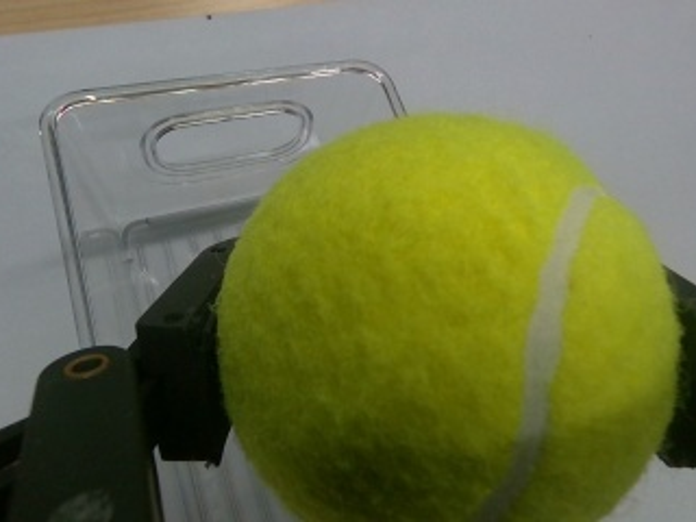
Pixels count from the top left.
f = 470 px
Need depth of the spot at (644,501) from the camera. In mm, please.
Looks like 197 millimetres.
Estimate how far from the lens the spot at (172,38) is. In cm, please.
24.0 centimetres or so.
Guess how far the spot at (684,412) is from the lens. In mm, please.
About 73 millimetres.
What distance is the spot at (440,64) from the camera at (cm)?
I'd say 26.5 centimetres.
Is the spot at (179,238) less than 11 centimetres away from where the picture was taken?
no
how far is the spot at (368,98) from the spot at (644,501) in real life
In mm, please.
~204 millimetres
